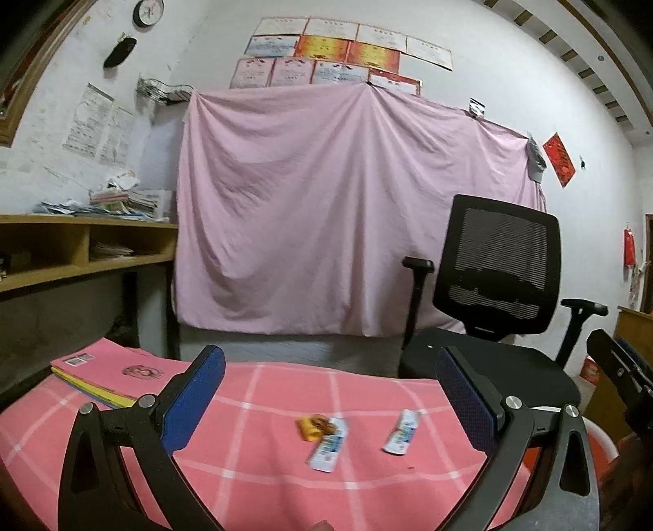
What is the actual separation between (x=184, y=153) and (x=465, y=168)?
1319mm

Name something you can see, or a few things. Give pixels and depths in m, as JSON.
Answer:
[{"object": "small orange-yellow scrap", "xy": [312, 425], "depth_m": 0.229}, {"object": "worktop", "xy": [261, 482], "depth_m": 0.149}, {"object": "white wrapper", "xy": [328, 445], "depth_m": 0.207}]

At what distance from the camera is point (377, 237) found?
1002 millimetres

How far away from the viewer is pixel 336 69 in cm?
93.1

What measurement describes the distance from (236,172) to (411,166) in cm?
75.9

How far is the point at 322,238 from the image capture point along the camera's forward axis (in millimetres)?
1012

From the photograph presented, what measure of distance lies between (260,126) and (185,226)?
53.8cm

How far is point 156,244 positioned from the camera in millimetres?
887

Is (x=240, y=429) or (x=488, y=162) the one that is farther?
(x=488, y=162)

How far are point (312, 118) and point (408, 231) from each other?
65.3 centimetres

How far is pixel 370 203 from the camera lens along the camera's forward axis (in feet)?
3.220

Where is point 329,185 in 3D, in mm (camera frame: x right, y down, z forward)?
(9, -373, 990)

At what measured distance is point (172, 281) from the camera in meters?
0.935

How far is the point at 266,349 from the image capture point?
1085 millimetres

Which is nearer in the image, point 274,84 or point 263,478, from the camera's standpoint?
point 263,478

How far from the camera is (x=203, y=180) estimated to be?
0.932m

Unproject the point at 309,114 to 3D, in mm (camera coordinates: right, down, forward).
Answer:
(-82, -707, 940)

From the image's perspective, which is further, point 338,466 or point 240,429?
point 240,429
